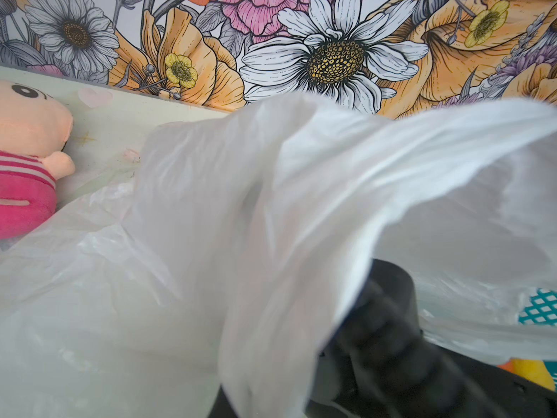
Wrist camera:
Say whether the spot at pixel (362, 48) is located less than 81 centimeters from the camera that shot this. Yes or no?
yes

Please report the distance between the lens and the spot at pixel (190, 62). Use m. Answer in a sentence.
The camera sees the spot at pixel (190, 62) at a depth of 0.417 meters.

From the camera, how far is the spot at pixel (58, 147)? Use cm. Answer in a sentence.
From the lens, the spot at pixel (58, 147) is about 26.5 centimeters away.

